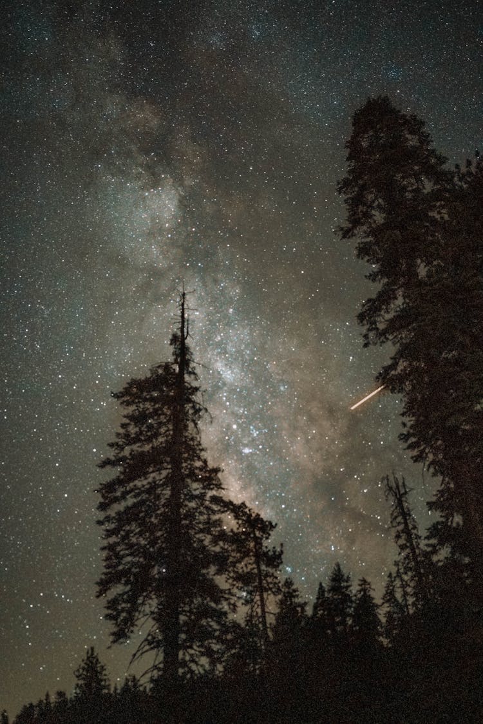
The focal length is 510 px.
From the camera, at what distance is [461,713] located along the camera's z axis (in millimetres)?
6934

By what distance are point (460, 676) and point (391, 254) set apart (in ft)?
31.5

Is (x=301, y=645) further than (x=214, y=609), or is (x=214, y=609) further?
(x=214, y=609)

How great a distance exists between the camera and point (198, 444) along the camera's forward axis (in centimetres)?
1527

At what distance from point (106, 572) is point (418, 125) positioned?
50.1 feet

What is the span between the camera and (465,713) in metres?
6.91

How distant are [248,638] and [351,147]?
14.0m

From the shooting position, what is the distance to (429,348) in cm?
1171

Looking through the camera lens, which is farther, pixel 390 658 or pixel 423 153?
pixel 423 153

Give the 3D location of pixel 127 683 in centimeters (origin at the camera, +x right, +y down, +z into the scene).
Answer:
(-394, 1115, 1772)

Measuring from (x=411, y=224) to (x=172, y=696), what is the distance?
12.2m

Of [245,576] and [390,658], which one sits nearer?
[390,658]

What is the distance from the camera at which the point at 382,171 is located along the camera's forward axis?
1429 centimetres

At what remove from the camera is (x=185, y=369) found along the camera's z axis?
16359 millimetres

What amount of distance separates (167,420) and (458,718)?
1031 centimetres

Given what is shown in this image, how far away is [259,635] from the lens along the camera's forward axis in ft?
41.1

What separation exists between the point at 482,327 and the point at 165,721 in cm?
1021

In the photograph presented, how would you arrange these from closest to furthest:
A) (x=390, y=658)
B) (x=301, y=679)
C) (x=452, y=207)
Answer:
(x=301, y=679)
(x=390, y=658)
(x=452, y=207)

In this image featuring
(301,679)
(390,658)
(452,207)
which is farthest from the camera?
(452,207)

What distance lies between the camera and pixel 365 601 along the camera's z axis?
24.2 meters

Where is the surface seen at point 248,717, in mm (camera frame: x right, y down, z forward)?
(110, 5811, 8352)

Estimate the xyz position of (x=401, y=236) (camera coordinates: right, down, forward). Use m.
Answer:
(4.15, -3.25, 13.25)

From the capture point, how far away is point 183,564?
41.6ft
